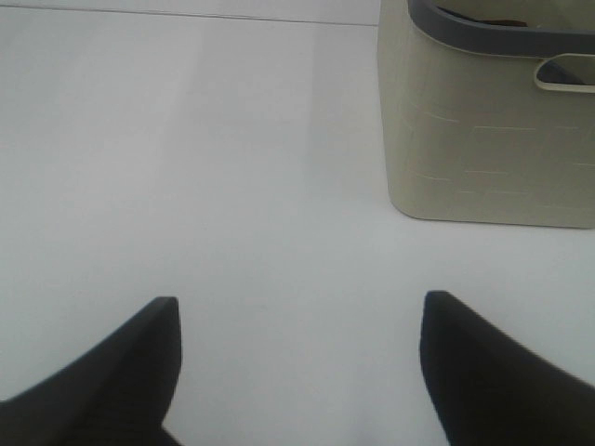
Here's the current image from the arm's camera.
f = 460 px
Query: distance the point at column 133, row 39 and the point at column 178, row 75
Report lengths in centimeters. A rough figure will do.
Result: 11 centimeters
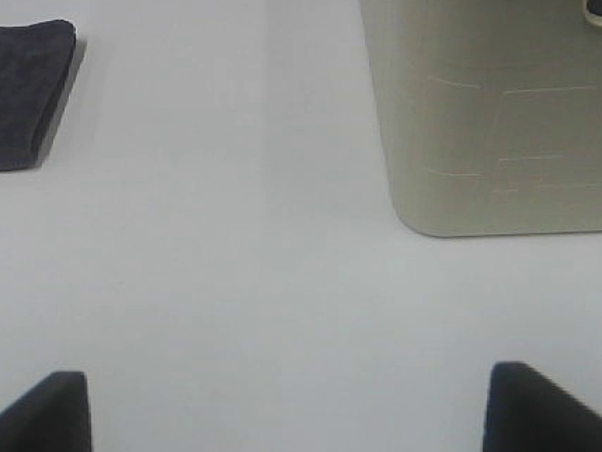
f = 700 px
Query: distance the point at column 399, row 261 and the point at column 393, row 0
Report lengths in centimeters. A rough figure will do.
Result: 16 centimeters
